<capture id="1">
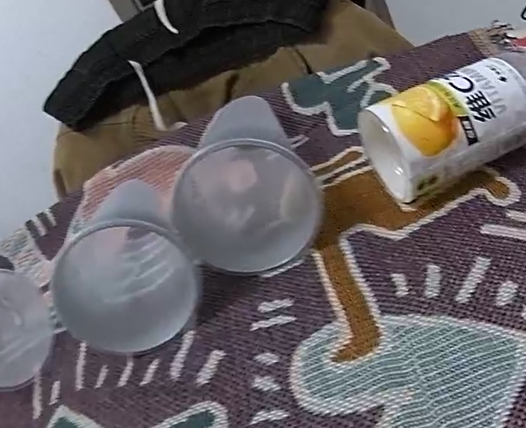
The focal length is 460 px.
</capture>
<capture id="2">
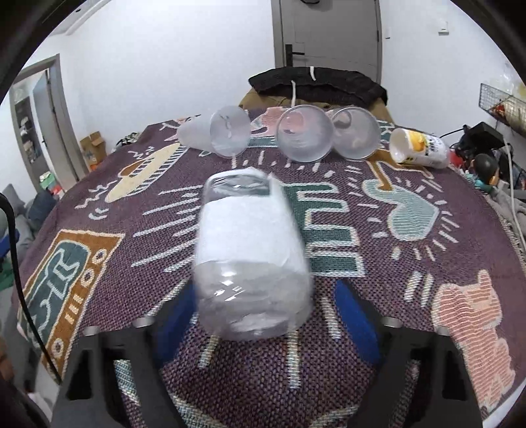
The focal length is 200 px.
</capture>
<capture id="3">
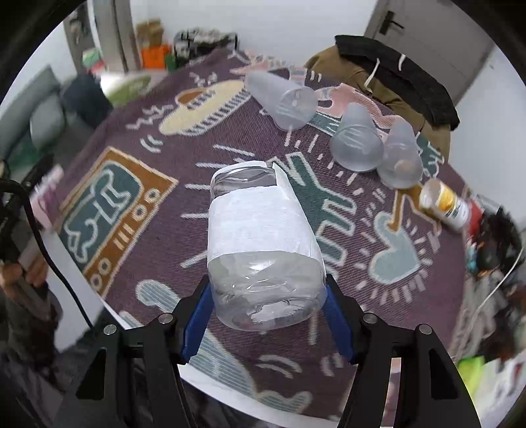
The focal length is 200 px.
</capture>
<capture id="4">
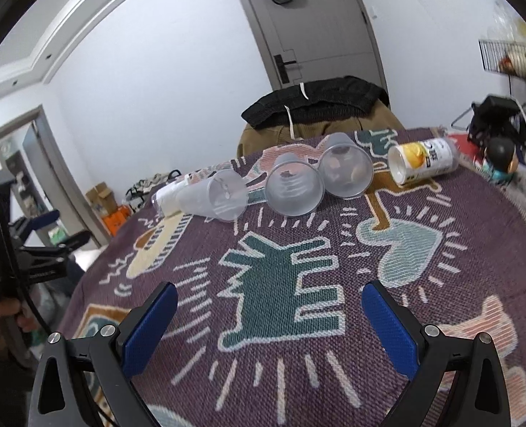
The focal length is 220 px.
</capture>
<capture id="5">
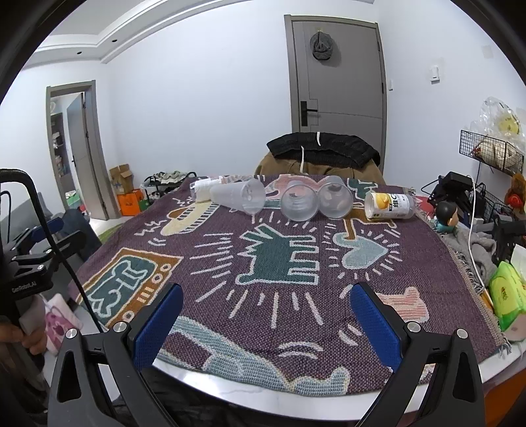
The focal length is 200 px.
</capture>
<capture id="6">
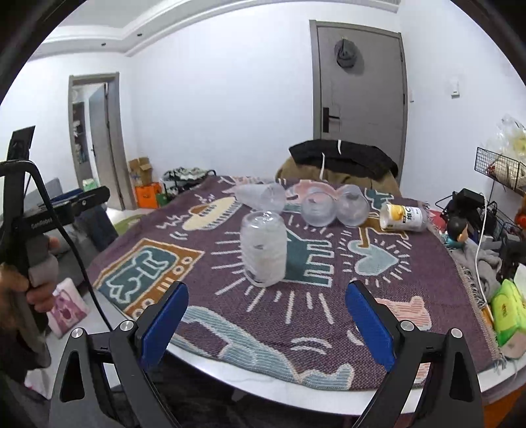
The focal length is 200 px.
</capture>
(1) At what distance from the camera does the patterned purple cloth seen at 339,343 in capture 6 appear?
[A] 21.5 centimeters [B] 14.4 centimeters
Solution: A
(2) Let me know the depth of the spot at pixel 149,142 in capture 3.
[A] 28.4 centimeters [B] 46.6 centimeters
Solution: A
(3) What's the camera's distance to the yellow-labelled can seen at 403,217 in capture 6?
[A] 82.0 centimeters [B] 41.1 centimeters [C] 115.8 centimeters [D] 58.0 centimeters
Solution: B
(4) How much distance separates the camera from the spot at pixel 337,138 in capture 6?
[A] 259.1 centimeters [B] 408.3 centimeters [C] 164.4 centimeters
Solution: C
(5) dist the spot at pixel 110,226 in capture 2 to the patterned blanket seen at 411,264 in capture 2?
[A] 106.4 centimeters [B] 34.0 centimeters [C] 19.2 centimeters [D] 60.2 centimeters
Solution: B
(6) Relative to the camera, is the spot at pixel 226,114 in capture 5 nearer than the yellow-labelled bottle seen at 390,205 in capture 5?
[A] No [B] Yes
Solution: A
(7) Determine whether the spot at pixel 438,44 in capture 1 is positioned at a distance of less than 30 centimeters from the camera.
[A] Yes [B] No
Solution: B
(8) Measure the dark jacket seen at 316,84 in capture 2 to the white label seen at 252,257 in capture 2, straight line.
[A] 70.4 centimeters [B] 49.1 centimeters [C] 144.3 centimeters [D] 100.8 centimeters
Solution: A
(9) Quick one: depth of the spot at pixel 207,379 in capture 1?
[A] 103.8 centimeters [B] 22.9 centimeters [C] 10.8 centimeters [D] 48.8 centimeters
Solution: B
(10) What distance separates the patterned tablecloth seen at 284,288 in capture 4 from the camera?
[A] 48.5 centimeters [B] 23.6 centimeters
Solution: B
